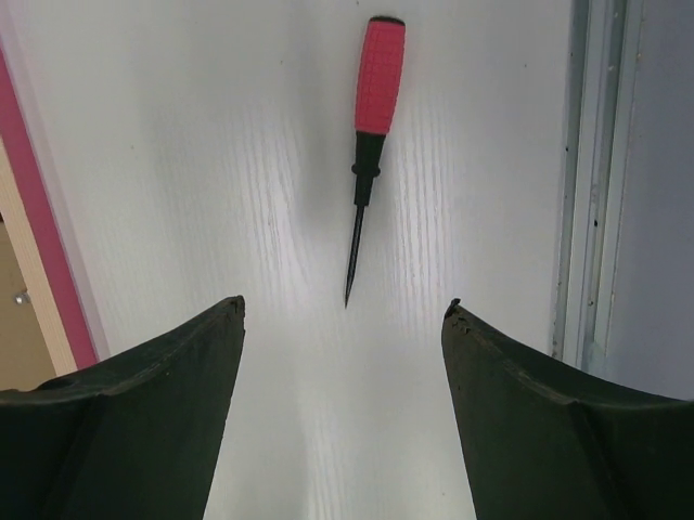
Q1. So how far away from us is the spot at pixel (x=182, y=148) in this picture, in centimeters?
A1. ~24.0 centimeters

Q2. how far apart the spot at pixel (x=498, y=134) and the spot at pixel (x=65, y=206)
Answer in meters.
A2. ~0.256 meters

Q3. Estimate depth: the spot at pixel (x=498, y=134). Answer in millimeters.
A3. ~241 millimeters

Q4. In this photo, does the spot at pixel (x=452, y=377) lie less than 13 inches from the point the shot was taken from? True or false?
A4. True

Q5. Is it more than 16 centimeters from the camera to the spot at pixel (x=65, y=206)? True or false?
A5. True

